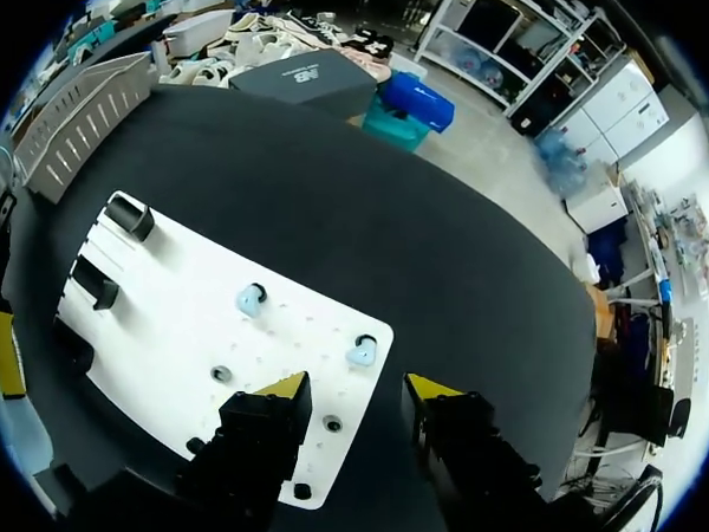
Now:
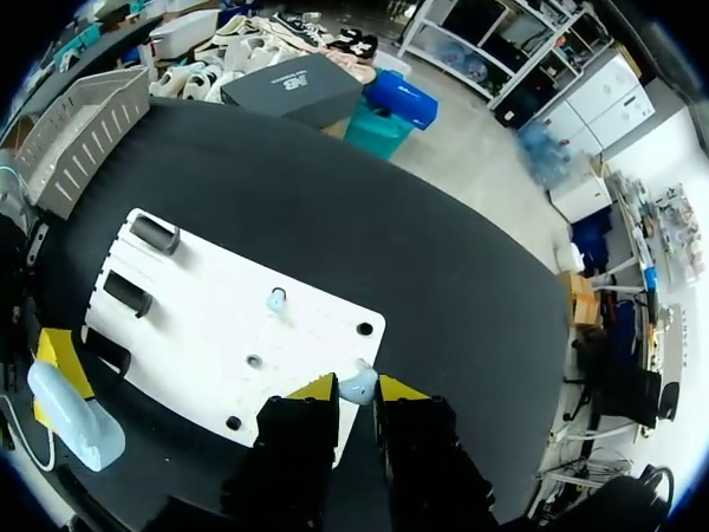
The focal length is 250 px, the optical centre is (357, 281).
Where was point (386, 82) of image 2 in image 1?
[402, 83]
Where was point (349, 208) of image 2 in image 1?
[353, 194]
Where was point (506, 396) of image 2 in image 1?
[528, 423]
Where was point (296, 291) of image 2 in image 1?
[279, 289]
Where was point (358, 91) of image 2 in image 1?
[372, 88]
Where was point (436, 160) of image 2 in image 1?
[453, 166]
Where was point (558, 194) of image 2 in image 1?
[574, 204]
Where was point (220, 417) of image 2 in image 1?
[181, 436]
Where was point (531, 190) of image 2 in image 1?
[547, 200]
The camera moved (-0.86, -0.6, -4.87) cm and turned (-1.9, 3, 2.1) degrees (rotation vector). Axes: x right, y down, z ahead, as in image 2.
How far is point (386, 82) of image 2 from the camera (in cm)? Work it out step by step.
Same point in image 1: (402, 83)
Lens distortion: too large to triangulate
Depth ≈ 85.8 cm
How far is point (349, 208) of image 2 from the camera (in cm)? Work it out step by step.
Same point in image 1: (353, 194)
Lens distortion: small
With the camera's turn undone = (353, 194) rotated by (1.9, -3, -2.1) degrees = (336, 185)
Shift in y = 185 − 208 = -23 px
Pixels from centre = 185 − 281 = -96 px
Depth = (focal length × move down − pixels from centre × move ahead) / shift = (250 × (-0.6) − (-96) × (-4.87)) / (-23) = (-150 − 467.52) / (-23) = -617.52 / (-23) = 26.8 cm
